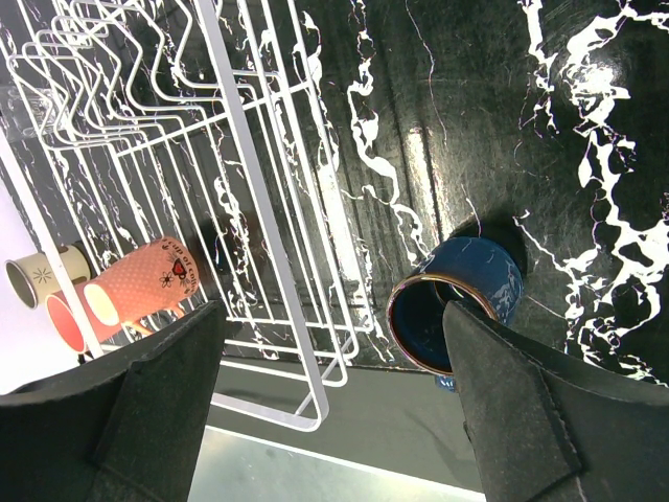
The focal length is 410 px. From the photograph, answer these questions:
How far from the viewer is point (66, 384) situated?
0.074m

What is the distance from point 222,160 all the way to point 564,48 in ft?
0.934

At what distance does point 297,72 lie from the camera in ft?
0.998

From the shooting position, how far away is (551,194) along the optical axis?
9.50 inches

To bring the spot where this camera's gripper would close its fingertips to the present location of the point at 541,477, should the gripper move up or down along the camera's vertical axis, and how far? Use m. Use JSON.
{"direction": "down", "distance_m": 0.023}

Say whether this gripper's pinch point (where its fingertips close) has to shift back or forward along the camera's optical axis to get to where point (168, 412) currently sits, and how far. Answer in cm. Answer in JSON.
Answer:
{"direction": "back", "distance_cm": 5.0}

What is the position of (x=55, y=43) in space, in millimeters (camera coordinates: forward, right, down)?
(456, -319, -239)

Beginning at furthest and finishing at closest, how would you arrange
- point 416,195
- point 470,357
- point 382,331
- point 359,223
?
1. point 382,331
2. point 359,223
3. point 416,195
4. point 470,357

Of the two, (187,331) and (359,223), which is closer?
(187,331)

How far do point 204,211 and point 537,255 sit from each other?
0.316 m

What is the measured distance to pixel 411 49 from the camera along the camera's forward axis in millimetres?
255

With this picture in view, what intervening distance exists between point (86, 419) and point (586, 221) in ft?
0.841

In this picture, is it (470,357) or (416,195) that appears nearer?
(470,357)

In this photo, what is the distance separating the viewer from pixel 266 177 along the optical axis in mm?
360

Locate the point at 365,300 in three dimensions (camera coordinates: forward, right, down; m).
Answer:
(0.336, 0.022, 0.037)

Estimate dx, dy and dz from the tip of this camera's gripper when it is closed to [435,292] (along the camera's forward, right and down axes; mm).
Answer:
(131, 68, 6)

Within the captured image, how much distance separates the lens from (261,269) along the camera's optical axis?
40.7 centimetres

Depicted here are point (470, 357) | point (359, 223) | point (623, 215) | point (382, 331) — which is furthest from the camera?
point (382, 331)

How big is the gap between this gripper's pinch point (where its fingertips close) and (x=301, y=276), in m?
0.234

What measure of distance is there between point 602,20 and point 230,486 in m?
0.714

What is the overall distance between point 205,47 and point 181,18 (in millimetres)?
35

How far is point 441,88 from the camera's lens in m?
0.253

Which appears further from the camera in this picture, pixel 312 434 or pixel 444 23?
pixel 312 434

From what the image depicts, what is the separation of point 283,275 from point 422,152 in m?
0.128

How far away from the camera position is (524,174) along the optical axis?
0.246 meters

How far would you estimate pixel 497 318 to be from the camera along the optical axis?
204 mm

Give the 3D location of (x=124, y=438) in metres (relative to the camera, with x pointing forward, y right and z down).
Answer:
(0.079, -0.042, 0.036)
